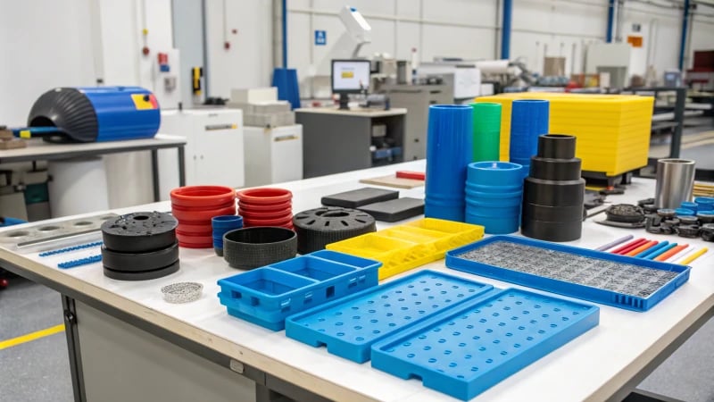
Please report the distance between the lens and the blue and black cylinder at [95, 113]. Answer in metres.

3.63

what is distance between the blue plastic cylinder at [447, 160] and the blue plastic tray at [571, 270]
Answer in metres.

0.44

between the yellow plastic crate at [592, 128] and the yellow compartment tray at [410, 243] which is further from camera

yellow plastic crate

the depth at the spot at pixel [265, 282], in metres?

1.71

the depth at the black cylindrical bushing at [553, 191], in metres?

2.02

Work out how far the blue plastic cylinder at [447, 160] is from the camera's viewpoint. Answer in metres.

2.13

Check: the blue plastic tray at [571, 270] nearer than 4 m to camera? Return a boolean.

True

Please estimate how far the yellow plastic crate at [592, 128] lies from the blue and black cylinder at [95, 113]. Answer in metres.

2.00

